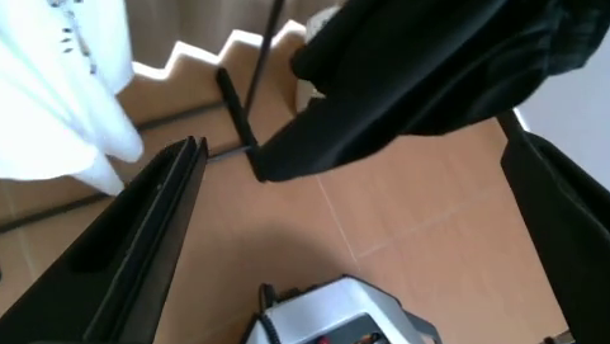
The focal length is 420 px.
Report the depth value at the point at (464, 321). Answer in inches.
It's about 55.4 in away.
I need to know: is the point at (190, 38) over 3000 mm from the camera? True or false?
False.
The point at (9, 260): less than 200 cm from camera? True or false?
True.
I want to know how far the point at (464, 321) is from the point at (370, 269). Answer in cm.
Around 38.1 cm, point to point.
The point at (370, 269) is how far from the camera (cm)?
Somewhere near 138.2 cm.
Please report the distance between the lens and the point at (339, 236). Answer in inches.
About 54.7 in.
